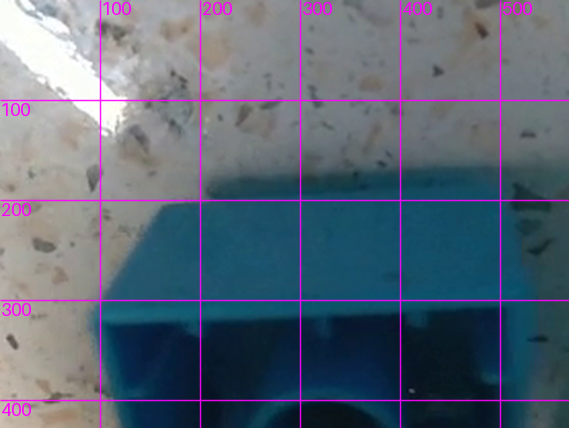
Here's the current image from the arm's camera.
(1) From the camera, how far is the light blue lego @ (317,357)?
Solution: 2.5 inches
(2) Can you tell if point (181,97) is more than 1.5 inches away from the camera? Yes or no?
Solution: yes
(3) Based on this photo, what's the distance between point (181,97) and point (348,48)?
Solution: 0.6 inches
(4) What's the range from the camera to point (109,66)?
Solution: 3.0 inches
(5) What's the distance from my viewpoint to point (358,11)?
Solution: 2.8 inches
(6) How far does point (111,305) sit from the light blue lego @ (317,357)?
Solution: 0.6 inches
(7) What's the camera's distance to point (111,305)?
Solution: 2.4 inches
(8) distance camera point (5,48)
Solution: 3.0 inches
